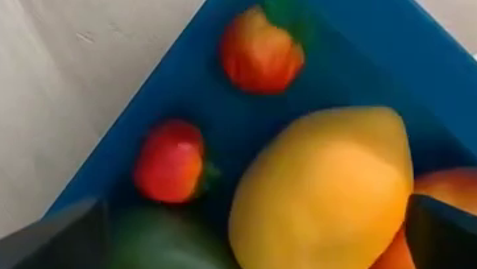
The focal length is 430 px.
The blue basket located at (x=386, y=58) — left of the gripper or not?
No
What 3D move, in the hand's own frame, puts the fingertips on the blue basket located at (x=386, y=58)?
Right: 5.3 cm; up: 2.9 cm; forward: 6.8 cm
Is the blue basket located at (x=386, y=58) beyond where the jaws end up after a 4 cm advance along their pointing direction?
Yes
